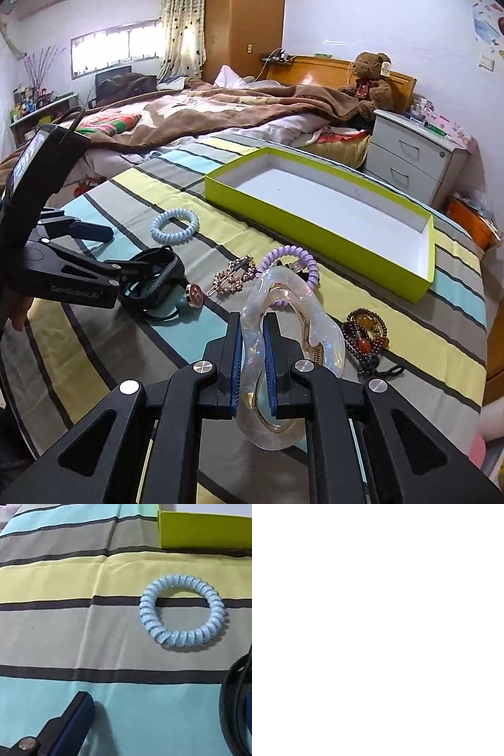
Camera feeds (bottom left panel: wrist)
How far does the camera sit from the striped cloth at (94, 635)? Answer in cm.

14.6 cm.

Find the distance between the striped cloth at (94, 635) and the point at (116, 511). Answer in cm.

14.7 cm.

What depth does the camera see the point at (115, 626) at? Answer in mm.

147 mm.

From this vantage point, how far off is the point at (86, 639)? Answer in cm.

14.5 cm.

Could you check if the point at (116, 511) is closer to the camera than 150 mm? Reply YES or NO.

NO.

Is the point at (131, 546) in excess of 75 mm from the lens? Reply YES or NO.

YES.

